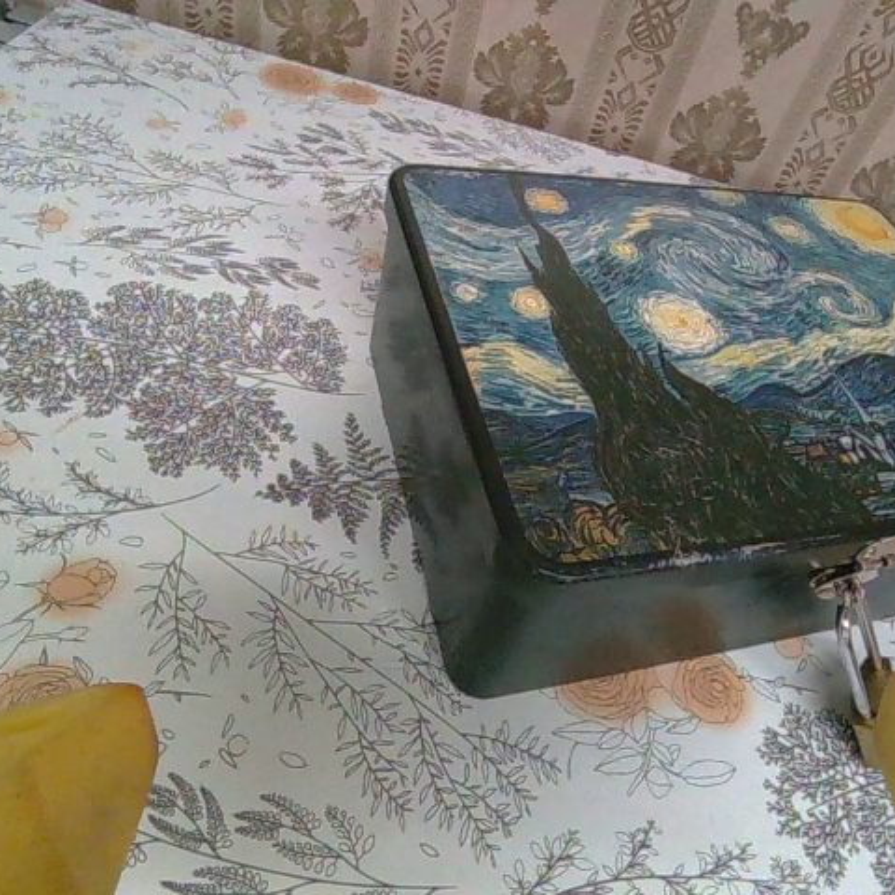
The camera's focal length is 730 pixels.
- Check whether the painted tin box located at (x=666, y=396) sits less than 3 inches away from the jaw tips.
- no
